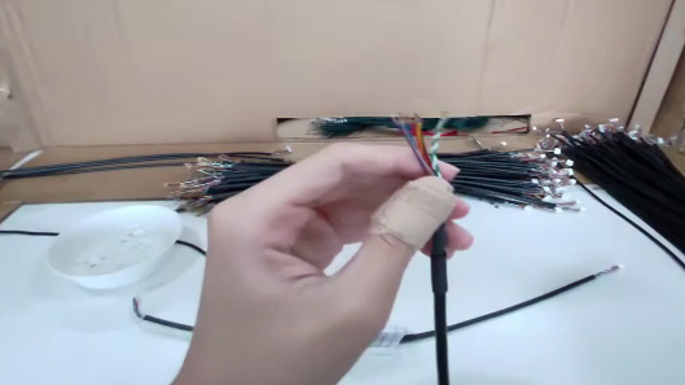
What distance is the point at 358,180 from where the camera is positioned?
155 mm

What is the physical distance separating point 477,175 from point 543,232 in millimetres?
135

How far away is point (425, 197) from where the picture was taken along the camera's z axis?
139 mm

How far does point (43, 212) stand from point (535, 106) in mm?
774

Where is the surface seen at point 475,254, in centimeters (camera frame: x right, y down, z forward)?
(15.1, 8.7, 51.6)

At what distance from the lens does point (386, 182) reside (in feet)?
0.508

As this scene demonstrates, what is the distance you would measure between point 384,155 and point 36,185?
0.675m

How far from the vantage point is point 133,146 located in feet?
2.429

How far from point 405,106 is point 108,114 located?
1.587 ft

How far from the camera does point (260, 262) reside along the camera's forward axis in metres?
0.133

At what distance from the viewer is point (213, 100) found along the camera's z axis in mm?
664

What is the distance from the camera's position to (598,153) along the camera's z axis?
0.657m

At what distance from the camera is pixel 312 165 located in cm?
13.8

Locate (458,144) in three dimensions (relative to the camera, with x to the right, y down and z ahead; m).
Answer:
(0.209, -0.110, 0.745)

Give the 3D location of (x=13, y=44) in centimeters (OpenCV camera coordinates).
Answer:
(-47.5, -27.7, 57.9)

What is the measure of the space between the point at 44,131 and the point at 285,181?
746mm

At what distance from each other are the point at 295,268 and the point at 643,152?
694 millimetres

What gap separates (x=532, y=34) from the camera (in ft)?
2.003
